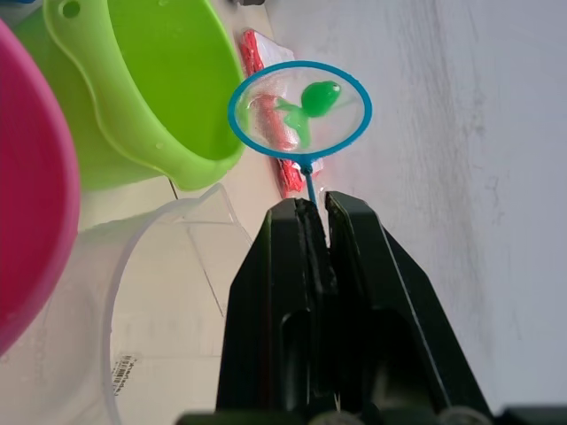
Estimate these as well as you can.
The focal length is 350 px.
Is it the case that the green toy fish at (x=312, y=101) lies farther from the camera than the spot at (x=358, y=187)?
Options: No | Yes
No
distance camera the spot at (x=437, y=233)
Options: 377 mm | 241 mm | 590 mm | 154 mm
590 mm
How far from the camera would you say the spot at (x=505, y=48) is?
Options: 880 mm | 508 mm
508 mm
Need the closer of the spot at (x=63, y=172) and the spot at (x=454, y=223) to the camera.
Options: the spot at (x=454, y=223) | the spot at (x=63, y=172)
the spot at (x=63, y=172)
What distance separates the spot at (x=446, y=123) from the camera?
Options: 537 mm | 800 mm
537 mm
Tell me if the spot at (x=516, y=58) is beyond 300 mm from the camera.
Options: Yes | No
Yes
